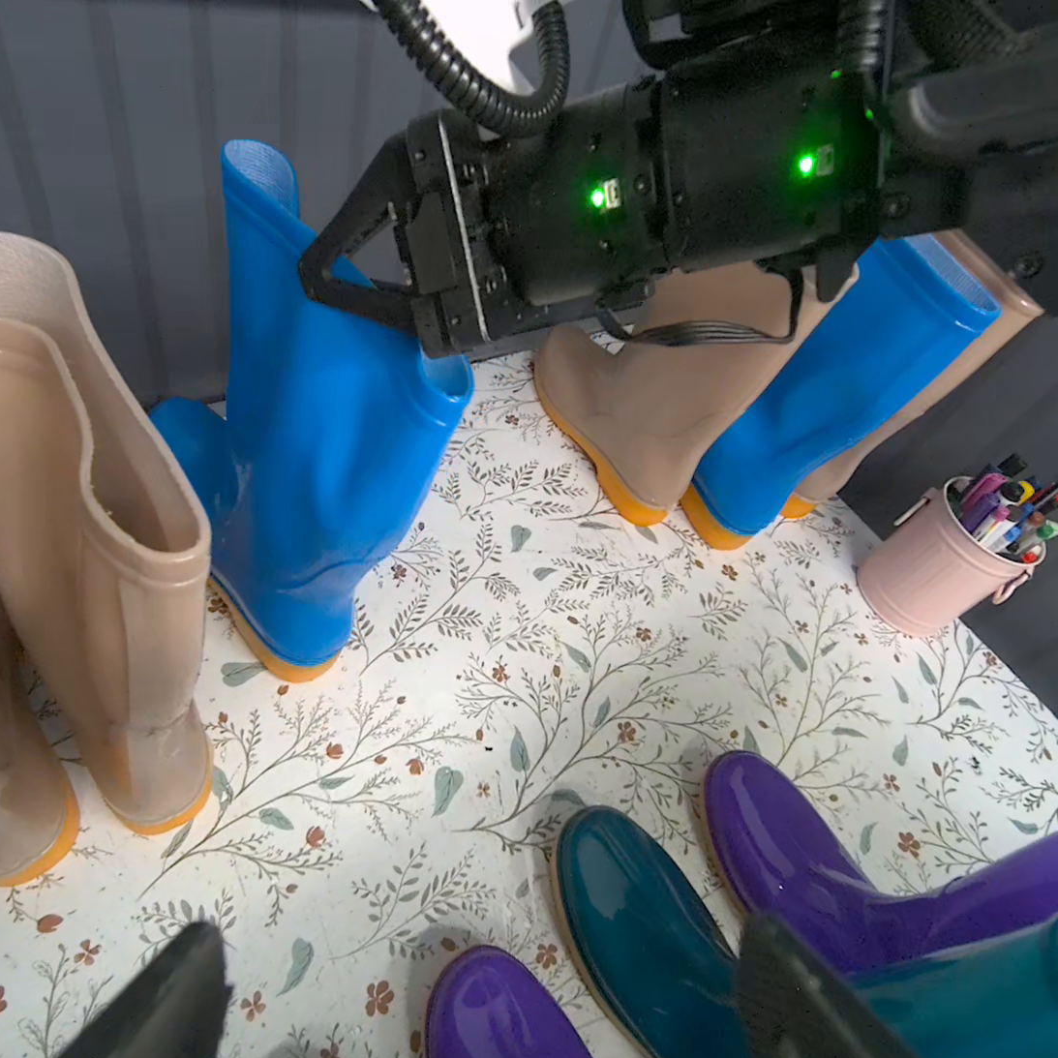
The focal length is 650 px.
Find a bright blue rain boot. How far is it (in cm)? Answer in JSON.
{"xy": [906, 320], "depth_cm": 44.9}
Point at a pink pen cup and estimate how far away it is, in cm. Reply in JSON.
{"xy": [932, 574], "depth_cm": 58.7}
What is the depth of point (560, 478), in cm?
63.4
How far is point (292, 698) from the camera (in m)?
0.45
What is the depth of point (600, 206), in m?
0.20
